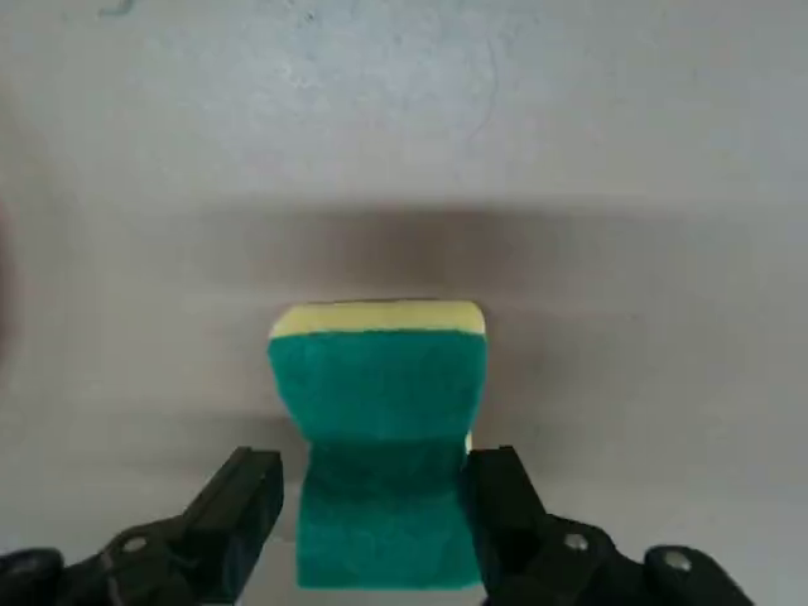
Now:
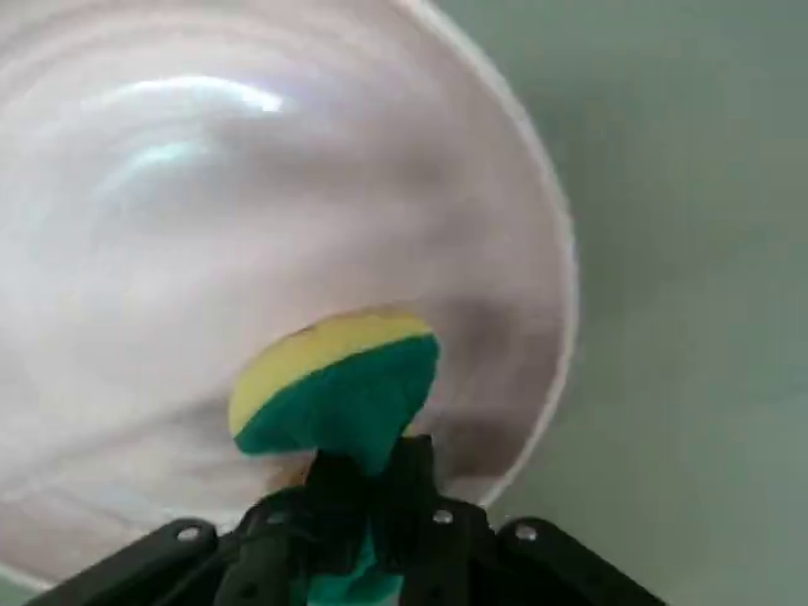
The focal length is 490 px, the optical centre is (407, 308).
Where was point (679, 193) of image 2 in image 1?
[119, 268]
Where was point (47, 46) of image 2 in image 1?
out of view
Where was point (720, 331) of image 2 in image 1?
[164, 409]
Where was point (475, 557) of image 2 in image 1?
on the gripper
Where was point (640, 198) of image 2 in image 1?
[82, 260]
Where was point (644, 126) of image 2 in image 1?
[84, 199]
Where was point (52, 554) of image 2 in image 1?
out of view
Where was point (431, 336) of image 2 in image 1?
moved
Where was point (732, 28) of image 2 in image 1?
[161, 144]
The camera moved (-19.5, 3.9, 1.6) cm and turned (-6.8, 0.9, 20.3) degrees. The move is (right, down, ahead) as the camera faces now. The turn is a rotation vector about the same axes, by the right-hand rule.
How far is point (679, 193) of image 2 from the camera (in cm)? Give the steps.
Same point in image 1: (119, 268)
Lens distortion: small
Without the rotation = (119, 268) rotated by (6.8, -0.9, -20.3) degrees = (101, 315)
Shift in x = 101 - 679 = -578 px
Pixels from centre = 101 - 407 = -306 px
Depth = (focal length × move right - pixels from centre × move ahead) / shift = (490 × (-19.5) - (-306) × 1.6) / (-578) = (-9555 - (-489.6)) / (-578) = -9065.4 / (-578) = 15.7 cm
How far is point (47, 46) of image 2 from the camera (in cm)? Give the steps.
Same point in image 1: out of view, so can't triangulate
Depth ≈ 11.5 cm
